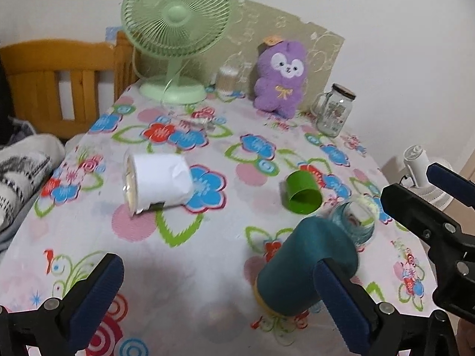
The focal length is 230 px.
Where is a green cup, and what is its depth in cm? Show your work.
Location: (303, 198)
Opposite edges: (301, 214), (306, 171)
Apparent span = sqrt((306 - 301)^2 + (214 - 171)^2) = 43 px
Actual span: about 6.6 cm
Distance = focal length * actual span / apparent span = 230 * 6.6 / 43 = 35.3 cm
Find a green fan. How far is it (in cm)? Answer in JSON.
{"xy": [176, 10], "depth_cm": 31.9}
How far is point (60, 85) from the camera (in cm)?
58.9
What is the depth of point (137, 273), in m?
0.218
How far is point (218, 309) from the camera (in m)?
0.209
